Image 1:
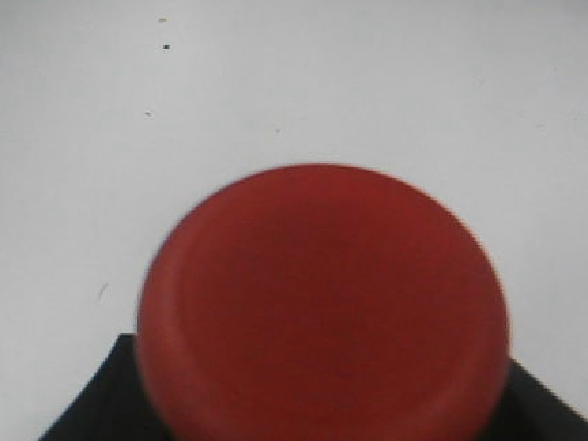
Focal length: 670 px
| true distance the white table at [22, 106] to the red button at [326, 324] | 15.2 cm |
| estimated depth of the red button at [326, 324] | 7.4 cm |
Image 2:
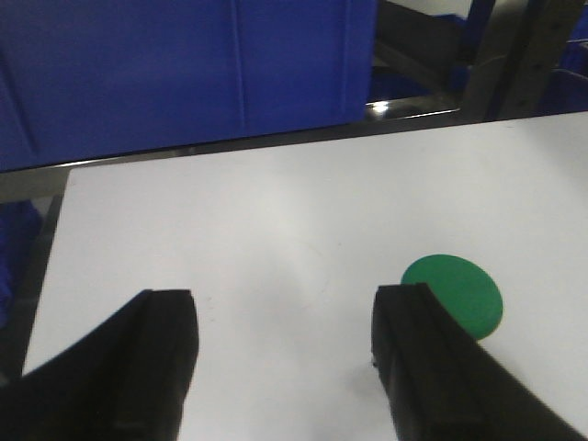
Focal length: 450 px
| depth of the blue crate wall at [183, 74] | 39.7 cm |
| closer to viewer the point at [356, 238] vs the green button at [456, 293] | the green button at [456, 293] |
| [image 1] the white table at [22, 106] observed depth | 19.5 cm |
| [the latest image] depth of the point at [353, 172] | 33.7 cm |
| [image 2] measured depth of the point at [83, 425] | 6.9 cm |
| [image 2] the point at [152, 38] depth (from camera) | 37.5 cm |
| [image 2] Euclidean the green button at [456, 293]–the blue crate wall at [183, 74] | 29.7 cm |
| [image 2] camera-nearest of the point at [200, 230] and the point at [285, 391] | the point at [285, 391] |
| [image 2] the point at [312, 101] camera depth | 43.7 cm |
